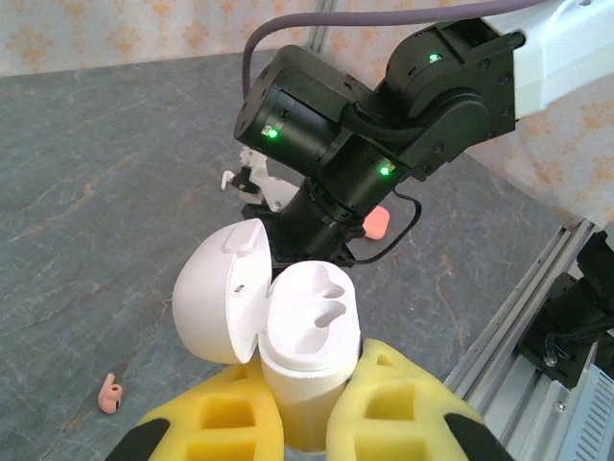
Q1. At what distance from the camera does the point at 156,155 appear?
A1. Approx. 0.518 m

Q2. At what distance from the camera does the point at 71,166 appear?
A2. Approx. 0.463 m

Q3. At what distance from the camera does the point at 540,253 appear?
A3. Approx. 0.596 m

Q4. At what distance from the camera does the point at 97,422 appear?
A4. Approx. 0.290 m

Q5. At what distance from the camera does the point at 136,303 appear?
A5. Approx. 0.364 m

